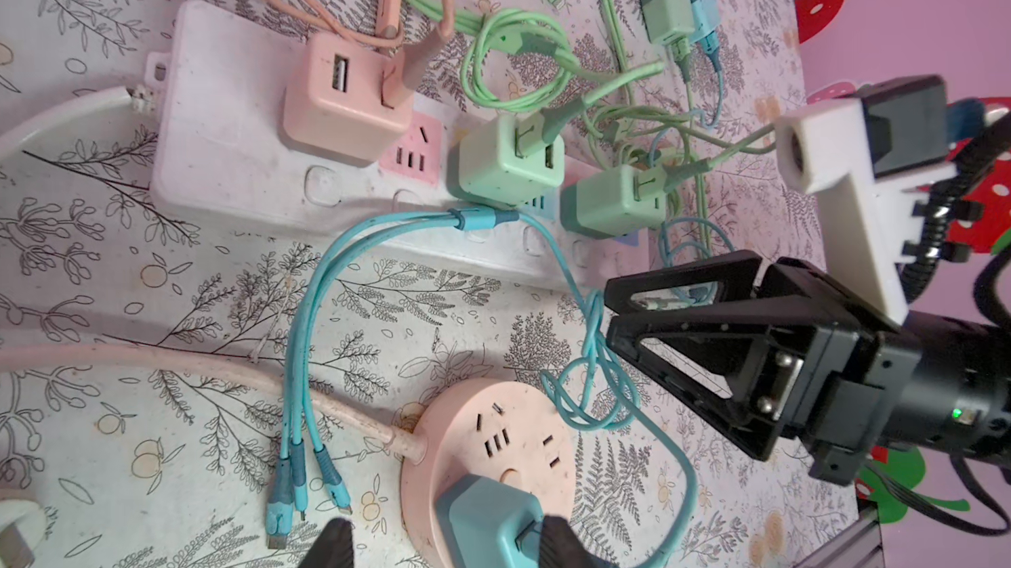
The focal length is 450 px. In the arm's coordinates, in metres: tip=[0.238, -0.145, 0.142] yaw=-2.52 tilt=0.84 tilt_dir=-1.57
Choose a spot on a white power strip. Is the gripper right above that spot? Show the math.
White power strip: pixel (240, 137)
Where the gripper would land: (288, 458)
Offset right in the picture ≈ -0.030 m
Offset up in the picture ≈ 0.119 m
Picture right, in the arm's axes = (cos(yaw), sin(yaw)) = (cos(-2.52), sin(-2.52)) = (-0.813, -0.582)
Picture up, in the arm's axes = (-sin(yaw), cos(yaw)) = (0.582, -0.813)
Move = offset right * picture right + offset up * picture up = -0.030 * (-0.813, -0.582) + 0.119 * (0.582, -0.813) = (0.094, -0.079) m
Target = tip + move = (0.238, -0.145) + (0.094, -0.079) = (0.332, -0.224) m
Distance to move = sqrt(0.094^2 + (-0.079)^2) = 0.123 m
Lined up (within 0.02 m)? 0.123 >= 0.02, so no
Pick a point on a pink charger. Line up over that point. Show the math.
Pink charger: pixel (341, 97)
Where the gripper would land: (288, 458)
Offset right in the picture ≈ -0.006 m (measured parallel to the ground, though from here the point appears right of the landing spot)
Offset up in the picture ≈ 0.120 m
Picture right, in the arm's axes = (cos(yaw), sin(yaw)) = (cos(-2.52), sin(-2.52)) = (-0.813, -0.582)
Picture up, in the arm's axes = (-sin(yaw), cos(yaw)) = (0.582, -0.813)
Move = offset right * picture right + offset up * picture up = -0.006 * (-0.813, -0.582) + 0.120 * (0.582, -0.813) = (0.075, -0.094) m
Target = tip + move = (0.238, -0.145) + (0.075, -0.094) = (0.313, -0.239) m
Distance to move = sqrt(0.075^2 + (-0.094)^2) = 0.120 m
Lined up before the move (within 0.02 m)? 0.120 >= 0.02, so no
